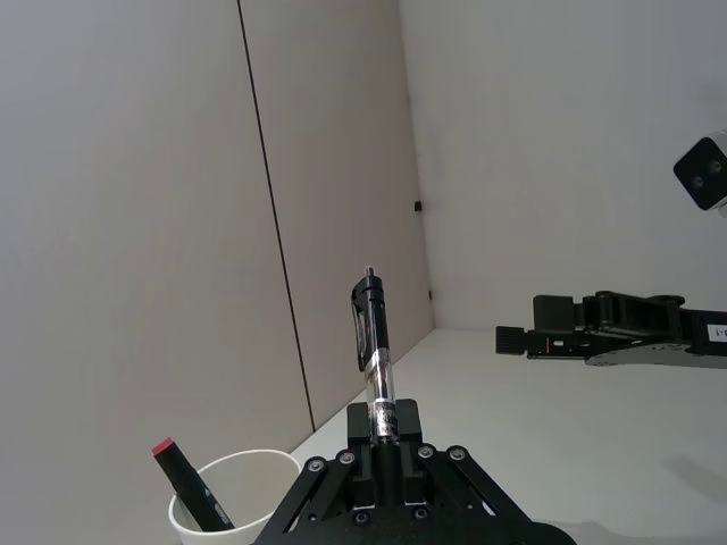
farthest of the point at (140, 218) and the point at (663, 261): the point at (663, 261)
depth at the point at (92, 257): 35.6 cm
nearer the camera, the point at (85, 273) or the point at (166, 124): the point at (85, 273)
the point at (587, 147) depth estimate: 66.0 cm
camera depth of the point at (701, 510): 37.5 cm
